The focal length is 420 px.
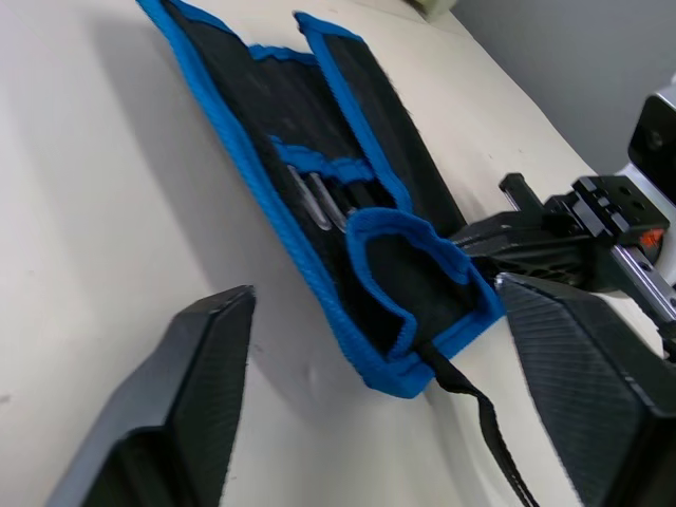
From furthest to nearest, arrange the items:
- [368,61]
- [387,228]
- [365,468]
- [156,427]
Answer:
[368,61] > [387,228] > [365,468] > [156,427]

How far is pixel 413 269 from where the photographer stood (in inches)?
6.54

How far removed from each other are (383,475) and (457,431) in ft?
0.129

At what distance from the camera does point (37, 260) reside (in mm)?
100

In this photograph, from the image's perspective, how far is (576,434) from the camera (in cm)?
7.1

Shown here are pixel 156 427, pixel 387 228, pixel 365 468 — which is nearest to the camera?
pixel 156 427

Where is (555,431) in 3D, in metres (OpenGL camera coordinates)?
(0.041, -0.034, -0.078)

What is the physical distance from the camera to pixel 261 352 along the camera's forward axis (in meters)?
0.118

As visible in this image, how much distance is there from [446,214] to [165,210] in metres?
0.136

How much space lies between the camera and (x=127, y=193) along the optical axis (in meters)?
0.124

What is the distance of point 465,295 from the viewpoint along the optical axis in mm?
180

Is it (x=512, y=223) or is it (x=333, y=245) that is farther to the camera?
(x=512, y=223)

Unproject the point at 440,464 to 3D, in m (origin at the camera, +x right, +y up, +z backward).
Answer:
(0.034, -0.070, -0.137)

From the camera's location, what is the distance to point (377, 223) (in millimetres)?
155

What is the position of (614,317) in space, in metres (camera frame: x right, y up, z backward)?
(0.047, -0.011, -0.071)

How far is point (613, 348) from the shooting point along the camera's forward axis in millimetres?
66

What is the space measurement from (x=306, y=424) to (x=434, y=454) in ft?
0.165

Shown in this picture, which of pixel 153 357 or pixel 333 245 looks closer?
pixel 153 357

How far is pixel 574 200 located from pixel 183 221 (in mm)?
182

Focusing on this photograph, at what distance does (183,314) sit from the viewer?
0.080m

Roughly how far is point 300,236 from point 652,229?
0.539 feet

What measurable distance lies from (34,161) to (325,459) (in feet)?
0.377

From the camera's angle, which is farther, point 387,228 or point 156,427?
point 387,228
